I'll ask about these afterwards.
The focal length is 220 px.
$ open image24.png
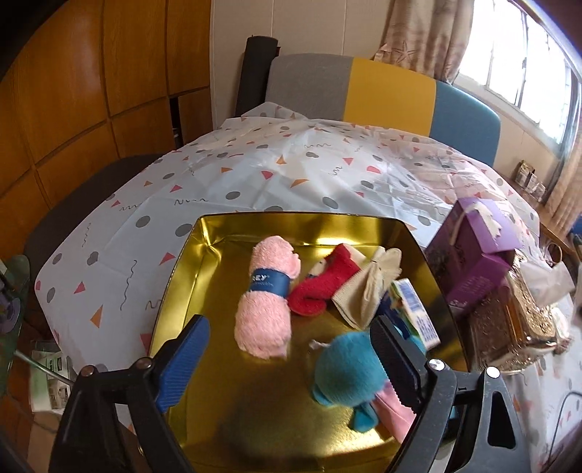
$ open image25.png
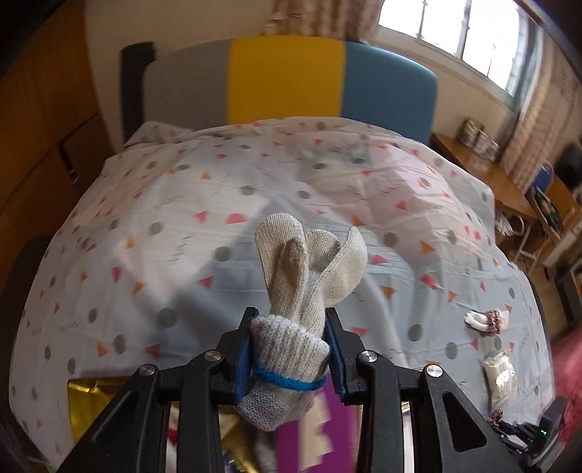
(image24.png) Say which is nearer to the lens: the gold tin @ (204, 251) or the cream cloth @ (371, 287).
That would be the cream cloth.
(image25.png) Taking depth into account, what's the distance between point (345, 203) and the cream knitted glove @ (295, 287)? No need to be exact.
Best guess: 42 cm.
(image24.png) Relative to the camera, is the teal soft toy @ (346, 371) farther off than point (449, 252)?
Nope.
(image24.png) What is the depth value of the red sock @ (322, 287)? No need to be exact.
Somewhere near 22 cm.
